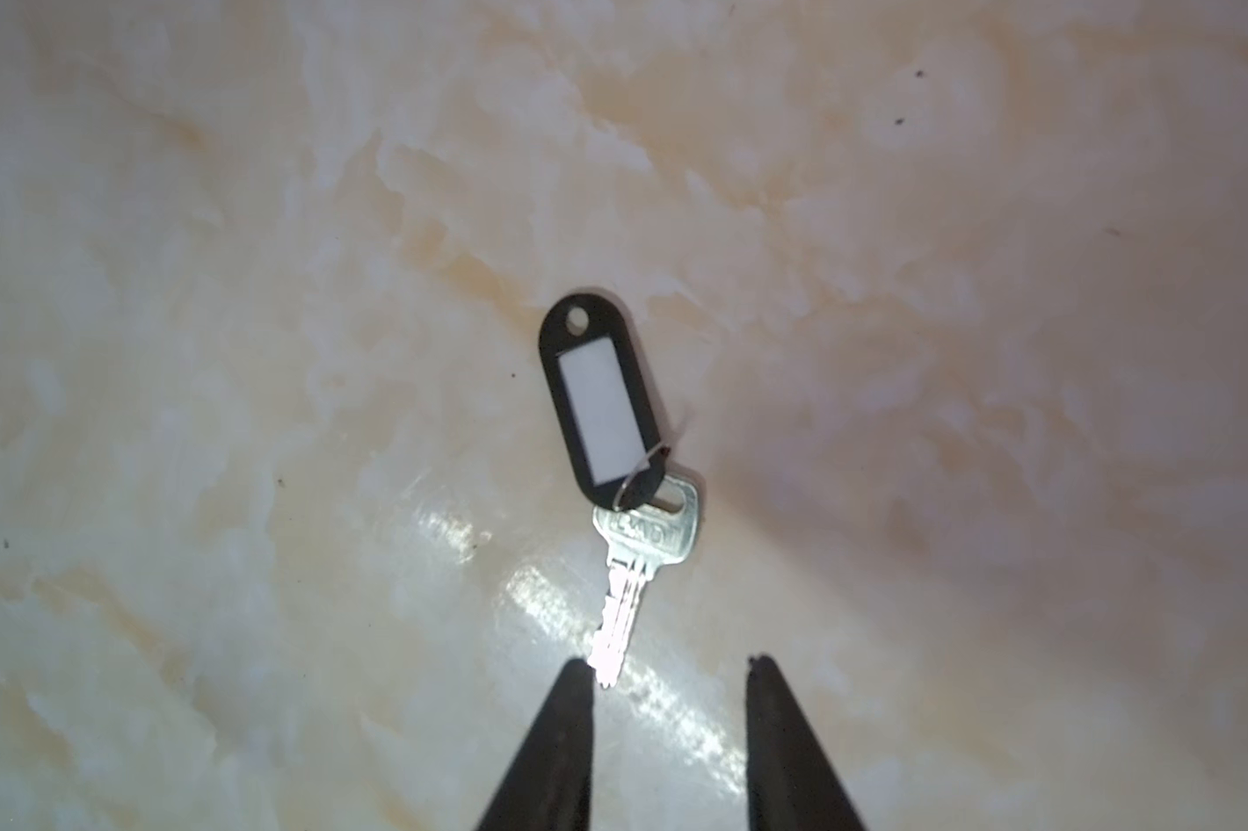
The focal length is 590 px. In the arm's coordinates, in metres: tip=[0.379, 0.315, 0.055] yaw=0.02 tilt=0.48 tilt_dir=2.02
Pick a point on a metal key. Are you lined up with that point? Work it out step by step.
Metal key: pixel (649, 537)
Going straight down, the gripper lands at: (700, 578)
Offset right in the picture ≈ -0.012 m
Offset up in the picture ≈ 0.009 m
Picture right, in the arm's axes = (cos(yaw), sin(yaw)) = (cos(0.02), sin(0.02)) = (1.000, 0.020)
Picture up, in the arm's axes = (-sin(yaw), cos(yaw)) = (-0.020, 1.000)
Move = offset right × picture right + offset up × picture up = -0.012 × (1.000, 0.020) + 0.009 × (-0.020, 1.000) = (-0.012, 0.009) m
Target = tip + move = (0.379, 0.315) + (-0.012, 0.009) = (0.367, 0.324) m
Distance to move = √((-0.012)² + 0.009²) = 0.015 m
Lined up (within 0.02 m)? 0.015 < 0.02, so yes
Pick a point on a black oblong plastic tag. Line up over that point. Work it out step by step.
Black oblong plastic tag: pixel (591, 364)
Going straight down, the gripper lands at: (700, 578)
Offset right in the picture ≈ -0.025 m
Offset up in the picture ≈ 0.047 m
Picture right, in the arm's axes = (cos(yaw), sin(yaw)) = (cos(0.02), sin(0.02)) = (1.000, 0.020)
Picture up, in the arm's axes = (-sin(yaw), cos(yaw)) = (-0.020, 1.000)
Move = offset right × picture right + offset up × picture up = -0.025 × (1.000, 0.020) + 0.047 × (-0.020, 1.000) = (-0.026, 0.046) m
Target = tip + move = (0.379, 0.315) + (-0.026, 0.046) = (0.353, 0.361) m
Distance to move = √((-0.026)² + 0.046²) = 0.053 m
Lined up before the move (within 0.02 m)? 0.053 ≥ 0.02, so no
